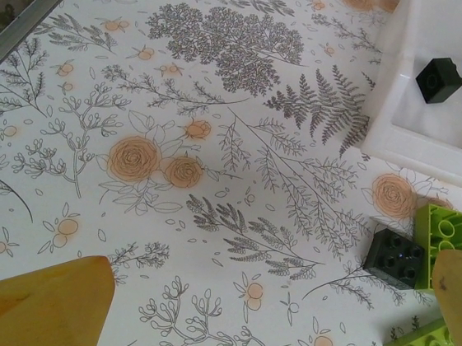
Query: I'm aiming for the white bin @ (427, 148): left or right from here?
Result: right
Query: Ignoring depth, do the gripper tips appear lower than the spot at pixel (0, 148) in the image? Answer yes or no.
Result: Yes.
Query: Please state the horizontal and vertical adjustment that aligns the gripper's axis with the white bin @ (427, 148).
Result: Right by 12.2 centimetres, down by 3.4 centimetres.
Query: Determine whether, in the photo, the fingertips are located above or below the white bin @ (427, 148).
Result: Below.
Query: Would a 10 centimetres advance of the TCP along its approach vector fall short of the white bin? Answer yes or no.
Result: Yes.
